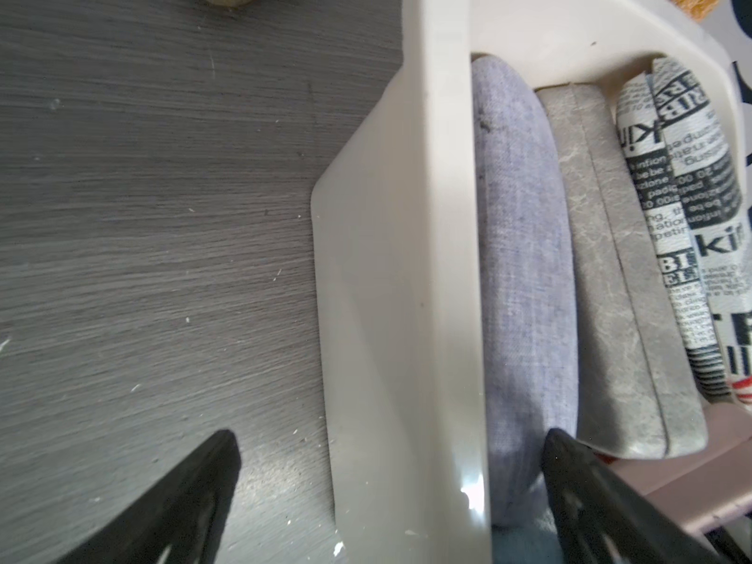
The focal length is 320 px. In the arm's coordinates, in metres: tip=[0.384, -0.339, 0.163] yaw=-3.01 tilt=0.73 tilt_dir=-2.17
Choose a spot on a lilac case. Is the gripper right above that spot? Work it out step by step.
Lilac case: at (522, 274)
Going straight down, the gripper lands at: (275, 360)
Offset right in the picture: about 0.039 m
Offset up in the picture: about 0.049 m
Picture right, in the arm's axes = (cos(yaw), sin(yaw)) = (cos(-3.01), sin(-3.01)) = (-0.991, -0.131)
Picture up, in the arm's axes = (-sin(yaw), cos(yaw)) = (0.131, -0.991)
Move = offset right * picture right + offset up * picture up = 0.039 * (-0.991, -0.131) + 0.049 * (0.131, -0.991) = (-0.032, -0.054) m
New position = tip + move = (0.384, -0.339) + (-0.032, -0.054) = (0.352, -0.393) m
Length of the move = sqrt((-0.032)^2 + (-0.054)^2) = 0.063 m
Lined up (within 0.02 m)? 0.063 >= 0.02, so no
